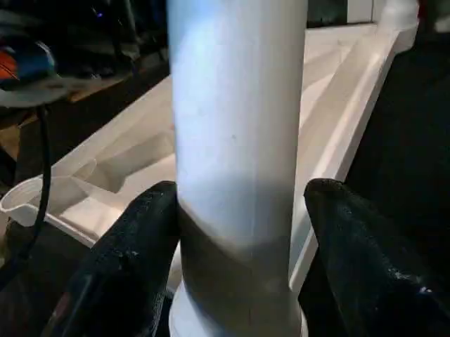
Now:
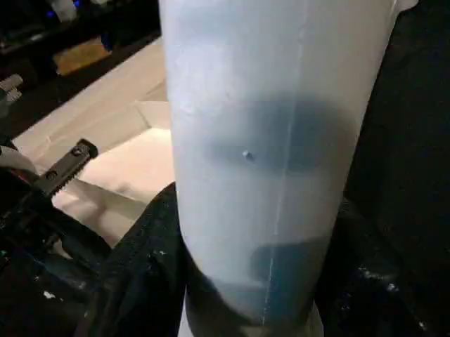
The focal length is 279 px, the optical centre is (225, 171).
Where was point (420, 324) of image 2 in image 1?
on the gripper
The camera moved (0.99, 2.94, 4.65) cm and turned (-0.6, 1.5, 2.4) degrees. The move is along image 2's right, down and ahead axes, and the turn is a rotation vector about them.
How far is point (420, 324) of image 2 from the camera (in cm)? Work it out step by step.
Match in image 1: it moves with the camera, so can't triangulate
Estimated depth ≈ 5.2 cm
